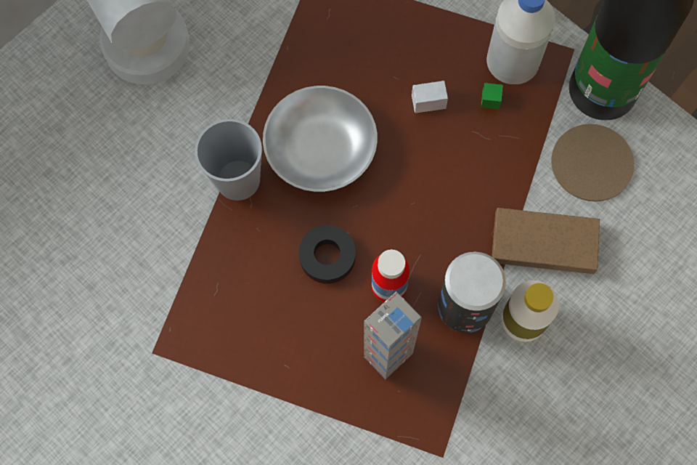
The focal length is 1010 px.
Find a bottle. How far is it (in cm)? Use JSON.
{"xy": [530, 310], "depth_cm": 111.2}
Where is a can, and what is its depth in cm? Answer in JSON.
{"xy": [471, 291], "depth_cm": 109.2}
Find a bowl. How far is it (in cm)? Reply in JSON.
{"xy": [319, 138], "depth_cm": 127.7}
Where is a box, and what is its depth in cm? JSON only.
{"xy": [546, 240], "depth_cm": 121.5}
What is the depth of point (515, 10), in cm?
118.2
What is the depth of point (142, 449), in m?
1.167
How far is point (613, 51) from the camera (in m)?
1.132
